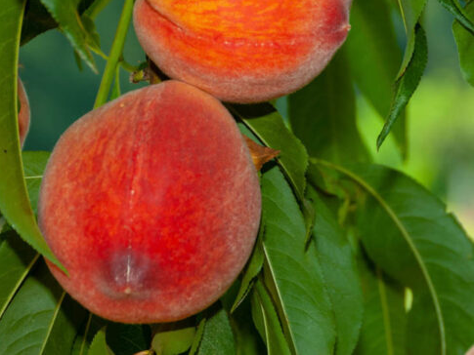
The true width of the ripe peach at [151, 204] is 6.9 cm.
